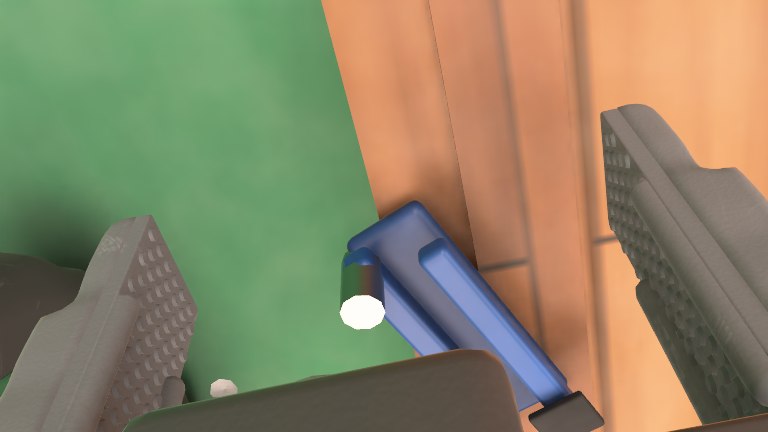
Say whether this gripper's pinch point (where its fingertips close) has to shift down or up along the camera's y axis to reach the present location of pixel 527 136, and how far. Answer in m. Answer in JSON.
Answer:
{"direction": "up", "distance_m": 0.021}

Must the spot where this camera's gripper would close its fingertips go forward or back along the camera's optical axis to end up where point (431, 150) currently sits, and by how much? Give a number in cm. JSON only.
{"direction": "forward", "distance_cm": 3.8}

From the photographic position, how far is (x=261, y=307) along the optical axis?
430 millimetres

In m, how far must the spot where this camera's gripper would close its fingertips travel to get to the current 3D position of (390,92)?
0.043

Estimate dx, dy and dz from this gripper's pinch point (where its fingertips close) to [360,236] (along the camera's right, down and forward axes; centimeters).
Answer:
(-0.7, 0.6, 4.8)

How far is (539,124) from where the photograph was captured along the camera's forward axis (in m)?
0.190

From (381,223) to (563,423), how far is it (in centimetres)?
8.2

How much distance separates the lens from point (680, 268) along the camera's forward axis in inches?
4.18

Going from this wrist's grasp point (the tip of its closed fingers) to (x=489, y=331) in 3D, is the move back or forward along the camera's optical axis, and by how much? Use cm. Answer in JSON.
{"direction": "forward", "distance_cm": 4.6}

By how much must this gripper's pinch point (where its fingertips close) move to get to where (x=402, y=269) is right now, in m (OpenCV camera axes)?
(0.005, 0.015, 0.052)

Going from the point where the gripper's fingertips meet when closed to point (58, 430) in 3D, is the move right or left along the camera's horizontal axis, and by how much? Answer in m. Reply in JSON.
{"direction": "left", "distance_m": 0.047}

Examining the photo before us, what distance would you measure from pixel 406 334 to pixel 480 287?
3.0 cm

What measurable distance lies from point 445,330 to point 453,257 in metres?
0.040

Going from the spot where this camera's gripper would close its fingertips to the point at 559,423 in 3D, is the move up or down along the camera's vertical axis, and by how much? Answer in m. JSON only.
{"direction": "down", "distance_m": 0.062}

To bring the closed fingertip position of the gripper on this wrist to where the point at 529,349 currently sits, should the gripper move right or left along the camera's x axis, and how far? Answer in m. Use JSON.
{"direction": "right", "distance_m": 0.042}

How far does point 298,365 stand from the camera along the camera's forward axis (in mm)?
456

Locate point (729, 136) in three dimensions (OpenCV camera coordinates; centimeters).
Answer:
(9.3, -2.2, 19.7)

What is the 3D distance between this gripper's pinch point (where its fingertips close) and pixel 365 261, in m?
0.044

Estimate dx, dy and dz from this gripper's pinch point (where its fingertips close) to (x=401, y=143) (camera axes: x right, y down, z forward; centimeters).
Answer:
(0.5, -2.0, 3.7)

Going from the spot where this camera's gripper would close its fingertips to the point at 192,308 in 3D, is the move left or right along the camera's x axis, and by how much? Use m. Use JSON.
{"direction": "left", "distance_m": 0.043}
